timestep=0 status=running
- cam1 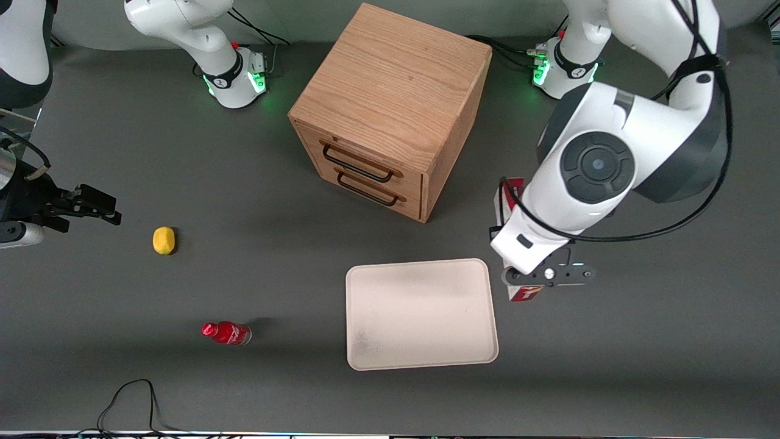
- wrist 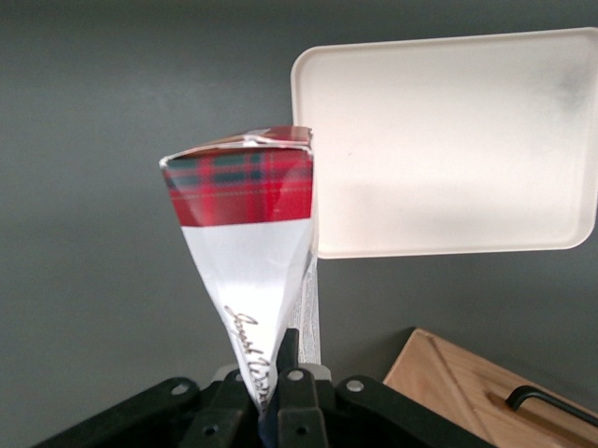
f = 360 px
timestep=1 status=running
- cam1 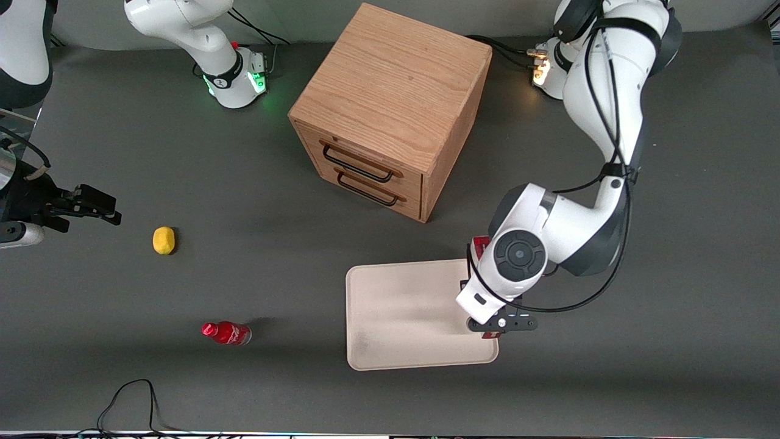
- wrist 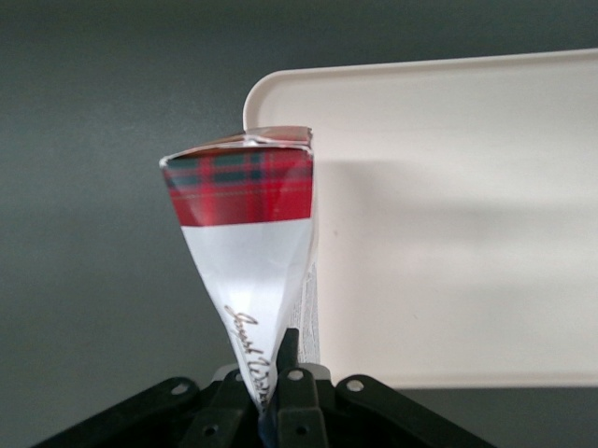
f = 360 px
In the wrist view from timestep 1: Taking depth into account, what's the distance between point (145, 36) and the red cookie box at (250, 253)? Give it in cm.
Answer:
26.2 cm
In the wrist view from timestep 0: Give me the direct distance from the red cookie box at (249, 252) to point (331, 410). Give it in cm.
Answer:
5.3 cm
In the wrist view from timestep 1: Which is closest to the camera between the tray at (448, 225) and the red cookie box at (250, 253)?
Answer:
The red cookie box
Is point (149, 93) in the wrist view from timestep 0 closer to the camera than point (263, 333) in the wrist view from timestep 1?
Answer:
No
